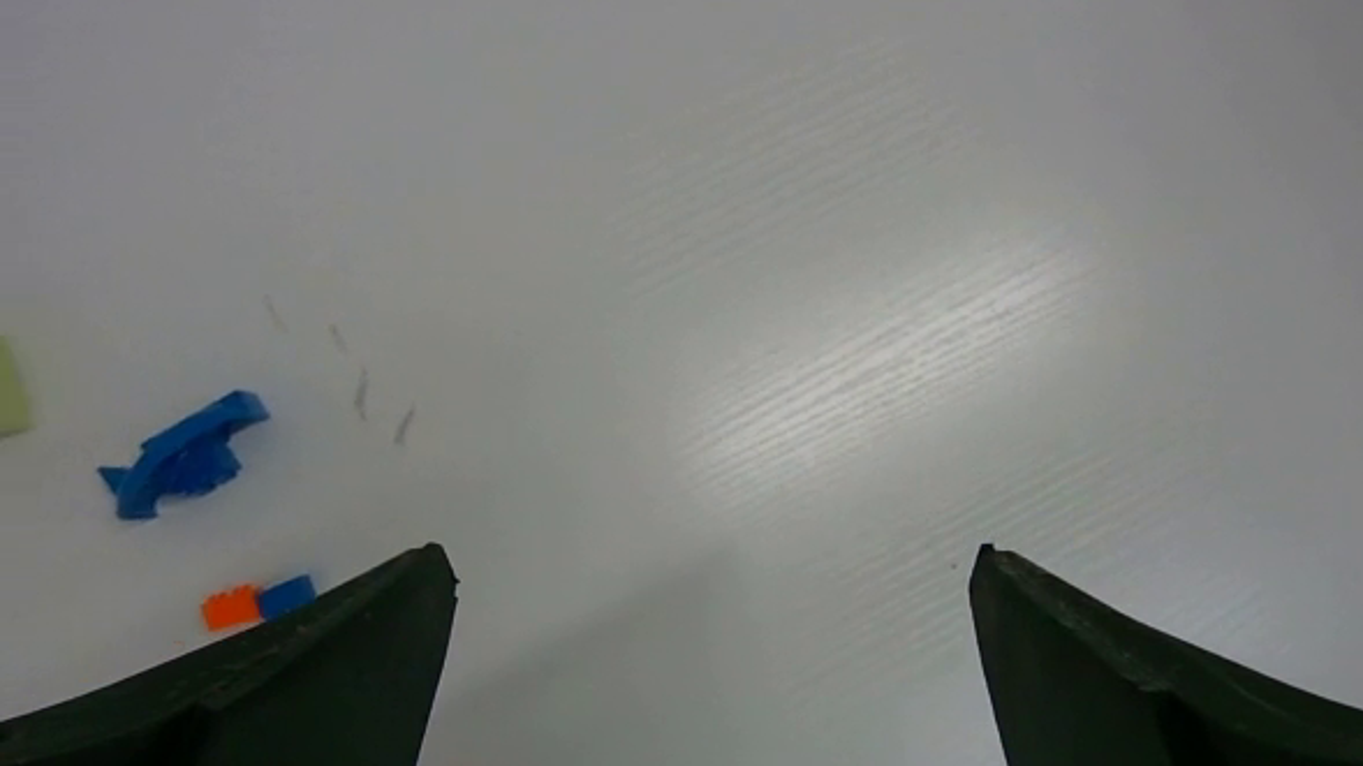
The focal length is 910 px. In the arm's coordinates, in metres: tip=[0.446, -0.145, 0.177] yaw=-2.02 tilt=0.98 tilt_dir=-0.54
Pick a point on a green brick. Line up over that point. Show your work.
Green brick: at (12, 396)
Spot straight below the gripper: (669, 559)
Offset right in the image ≈ -0.206 m
Offset up in the image ≈ 0.053 m
Image right, in the arm's axes = (cos(yaw), sin(yaw)) = (cos(-2.02), sin(-2.02)) = (-0.434, -0.901)
Image up, in the arm's axes = (-sin(yaw), cos(yaw)) = (0.901, -0.434)
Move = offset right × image right + offset up × image up = -0.206 × (-0.434, -0.901) + 0.053 × (0.901, -0.434) = (0.137, 0.163) m
New position = tip + move = (0.446, -0.145) + (0.137, 0.163) = (0.583, 0.018) m
Length of the move = √(0.137² + 0.163²) = 0.213 m
Lined up already (within 0.02 m)? 0.213 ≥ 0.02, so no
